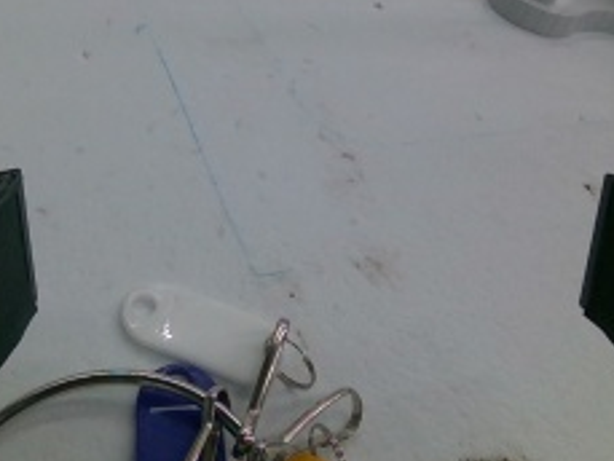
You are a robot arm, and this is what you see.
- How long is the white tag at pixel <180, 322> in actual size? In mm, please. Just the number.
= 44
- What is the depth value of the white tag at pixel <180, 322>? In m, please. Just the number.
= 0.173
